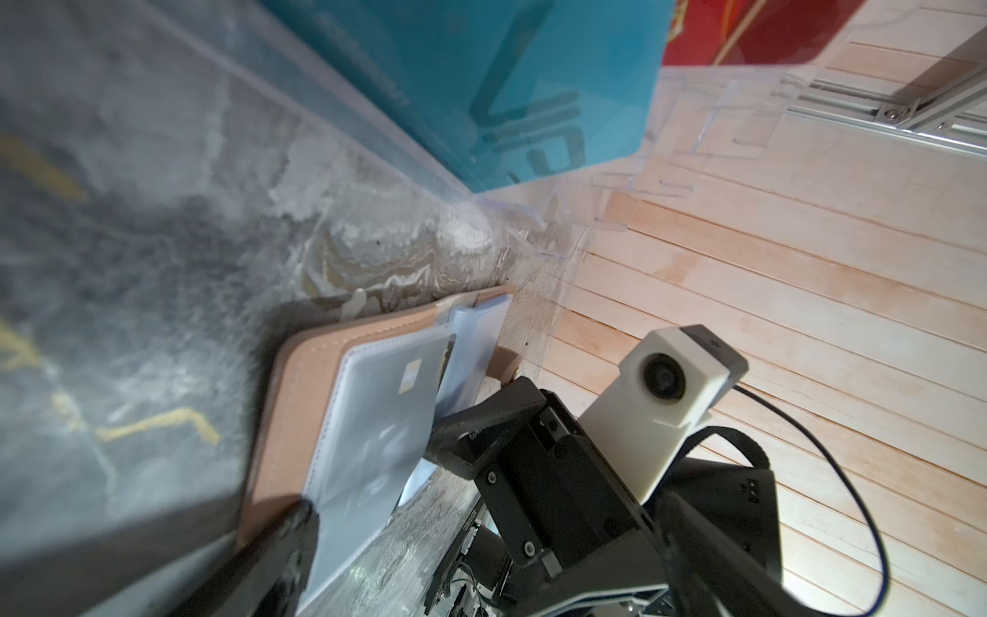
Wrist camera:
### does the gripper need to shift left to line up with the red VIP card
Nope.

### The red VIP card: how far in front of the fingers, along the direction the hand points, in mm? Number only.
28

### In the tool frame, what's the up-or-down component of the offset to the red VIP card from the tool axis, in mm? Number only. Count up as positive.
105

